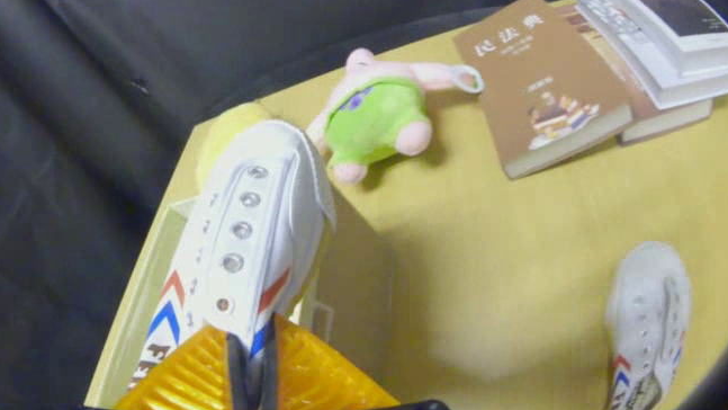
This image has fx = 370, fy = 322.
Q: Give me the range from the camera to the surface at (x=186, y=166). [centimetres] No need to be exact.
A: Roughly 71 cm
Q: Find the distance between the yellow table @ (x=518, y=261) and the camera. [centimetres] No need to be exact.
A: Roughly 35 cm
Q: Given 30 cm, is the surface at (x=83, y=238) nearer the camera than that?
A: No
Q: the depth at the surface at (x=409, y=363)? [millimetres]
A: Roughly 337 mm
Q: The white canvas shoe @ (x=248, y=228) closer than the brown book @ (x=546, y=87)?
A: Yes
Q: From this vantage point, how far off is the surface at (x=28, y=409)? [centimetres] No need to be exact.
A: Roughly 42 cm
